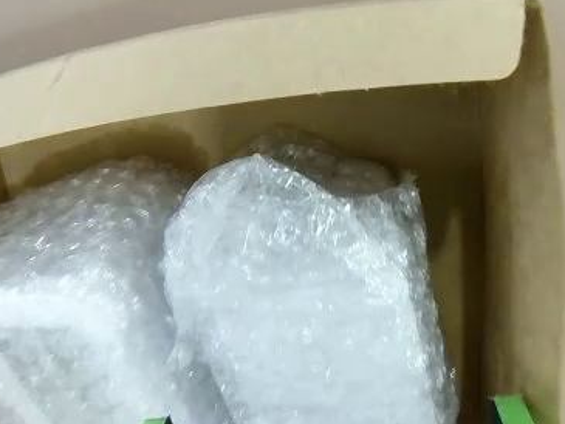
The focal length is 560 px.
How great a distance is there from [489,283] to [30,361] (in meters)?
0.149

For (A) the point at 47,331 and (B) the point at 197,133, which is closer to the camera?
(A) the point at 47,331

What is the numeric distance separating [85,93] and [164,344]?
0.080 metres

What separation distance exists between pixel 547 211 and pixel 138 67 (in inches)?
3.21

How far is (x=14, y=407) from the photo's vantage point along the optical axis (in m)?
0.163

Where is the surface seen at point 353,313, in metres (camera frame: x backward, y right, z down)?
(-0.120, 0.015, 0.022)

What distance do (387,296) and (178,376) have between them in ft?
0.241

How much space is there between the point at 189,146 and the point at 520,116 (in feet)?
0.388

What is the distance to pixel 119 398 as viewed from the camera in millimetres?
157

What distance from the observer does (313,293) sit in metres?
0.120

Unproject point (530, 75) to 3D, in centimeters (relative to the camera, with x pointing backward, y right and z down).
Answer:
(-9.7, 4.6, -2.7)

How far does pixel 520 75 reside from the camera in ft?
0.335

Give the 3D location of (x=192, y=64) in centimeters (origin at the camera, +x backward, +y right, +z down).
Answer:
(-9.4, -1.5, -2.5)

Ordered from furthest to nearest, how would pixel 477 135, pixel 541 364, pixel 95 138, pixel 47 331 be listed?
pixel 95 138, pixel 477 135, pixel 47 331, pixel 541 364

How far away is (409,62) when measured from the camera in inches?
3.40

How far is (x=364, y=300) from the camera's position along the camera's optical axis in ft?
0.389

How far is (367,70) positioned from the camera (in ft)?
0.289

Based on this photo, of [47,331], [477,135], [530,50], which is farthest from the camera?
[477,135]

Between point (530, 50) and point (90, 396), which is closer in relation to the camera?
point (530, 50)

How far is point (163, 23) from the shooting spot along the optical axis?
18.3 cm

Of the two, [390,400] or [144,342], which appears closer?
[390,400]

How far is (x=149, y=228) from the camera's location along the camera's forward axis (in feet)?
0.505
